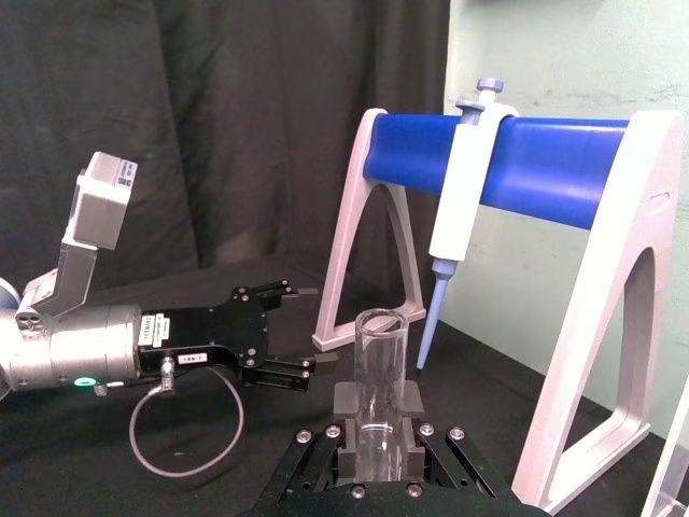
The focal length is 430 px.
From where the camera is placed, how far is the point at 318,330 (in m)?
0.534

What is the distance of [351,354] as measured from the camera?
0.514 metres

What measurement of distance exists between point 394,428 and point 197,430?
0.306 metres

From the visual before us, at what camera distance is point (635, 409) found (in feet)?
1.168

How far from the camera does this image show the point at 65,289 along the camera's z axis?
0.265 meters

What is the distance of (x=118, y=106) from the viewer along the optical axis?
0.610 metres

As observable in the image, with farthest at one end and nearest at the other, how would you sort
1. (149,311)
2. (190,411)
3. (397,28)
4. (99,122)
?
1. (397,28)
2. (99,122)
3. (190,411)
4. (149,311)

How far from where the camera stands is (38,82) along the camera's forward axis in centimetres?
55.9

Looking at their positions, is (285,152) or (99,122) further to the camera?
(285,152)

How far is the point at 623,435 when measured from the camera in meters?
0.360

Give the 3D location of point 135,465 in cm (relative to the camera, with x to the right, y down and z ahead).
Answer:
(-17.5, 17.4, 35.3)

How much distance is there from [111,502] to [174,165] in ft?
1.648

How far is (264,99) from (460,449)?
69.7 centimetres

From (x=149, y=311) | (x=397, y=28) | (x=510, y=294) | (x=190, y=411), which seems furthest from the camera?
(x=510, y=294)

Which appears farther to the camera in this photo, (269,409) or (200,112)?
(200,112)

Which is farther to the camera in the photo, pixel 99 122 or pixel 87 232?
pixel 99 122

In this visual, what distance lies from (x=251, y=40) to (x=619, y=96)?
0.560m

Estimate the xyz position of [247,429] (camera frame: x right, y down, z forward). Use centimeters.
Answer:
(-9.0, 15.9, 39.5)

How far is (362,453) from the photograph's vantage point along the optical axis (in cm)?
14.6

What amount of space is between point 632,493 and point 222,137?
694 millimetres

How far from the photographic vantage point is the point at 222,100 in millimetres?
691

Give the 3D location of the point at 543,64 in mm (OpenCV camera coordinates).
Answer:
(318, -312, 671)

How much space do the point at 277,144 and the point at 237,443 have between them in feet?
1.745
